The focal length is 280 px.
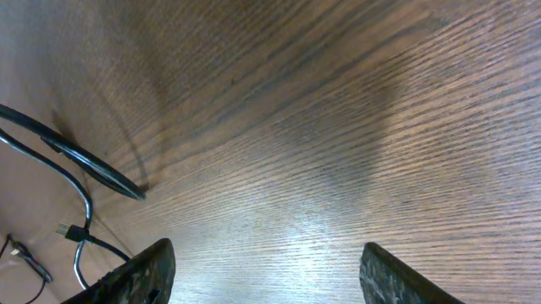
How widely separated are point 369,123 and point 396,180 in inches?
1.00

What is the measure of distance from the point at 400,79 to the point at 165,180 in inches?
6.35

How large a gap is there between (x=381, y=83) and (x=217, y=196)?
0.116 meters

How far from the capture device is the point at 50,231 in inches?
17.94

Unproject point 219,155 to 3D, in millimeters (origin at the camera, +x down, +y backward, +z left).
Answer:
(2, -153, 28)

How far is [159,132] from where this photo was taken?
172 millimetres

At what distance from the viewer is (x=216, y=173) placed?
161 millimetres

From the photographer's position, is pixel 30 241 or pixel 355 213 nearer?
pixel 355 213

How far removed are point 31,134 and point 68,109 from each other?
11.2cm

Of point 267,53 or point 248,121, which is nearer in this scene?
point 267,53

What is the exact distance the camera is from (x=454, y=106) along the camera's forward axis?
86 mm

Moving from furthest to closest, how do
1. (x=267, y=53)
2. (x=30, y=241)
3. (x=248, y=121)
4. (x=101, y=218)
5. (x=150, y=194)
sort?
(x=30, y=241)
(x=101, y=218)
(x=150, y=194)
(x=248, y=121)
(x=267, y=53)

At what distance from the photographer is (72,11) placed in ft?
0.526

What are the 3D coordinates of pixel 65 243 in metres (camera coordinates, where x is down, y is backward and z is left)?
(0.145, -0.441, 0.327)

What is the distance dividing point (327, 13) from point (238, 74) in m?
0.046

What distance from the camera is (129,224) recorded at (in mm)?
266

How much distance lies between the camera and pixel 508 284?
0.342 ft

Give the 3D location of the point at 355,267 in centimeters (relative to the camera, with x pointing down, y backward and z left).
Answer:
(5.8, -14.0, -4.3)

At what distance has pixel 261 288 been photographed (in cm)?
19.6

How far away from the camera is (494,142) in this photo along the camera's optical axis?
0.280 ft

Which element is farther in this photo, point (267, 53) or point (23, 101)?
point (23, 101)

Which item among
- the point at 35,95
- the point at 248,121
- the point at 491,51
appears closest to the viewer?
the point at 491,51

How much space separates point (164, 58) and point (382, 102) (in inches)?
4.16
